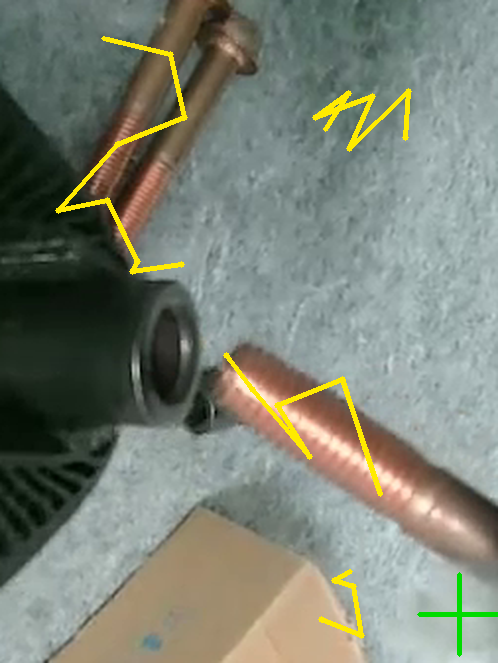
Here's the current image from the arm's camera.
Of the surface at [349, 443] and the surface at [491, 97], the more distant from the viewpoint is the surface at [491, 97].
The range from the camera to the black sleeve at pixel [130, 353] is eleven centimetres.
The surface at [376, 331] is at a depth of thirty-four centimetres.
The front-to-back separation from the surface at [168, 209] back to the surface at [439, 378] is twelve centimetres.
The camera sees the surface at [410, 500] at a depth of eleven centimetres.
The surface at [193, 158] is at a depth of twenty-six centimetres.
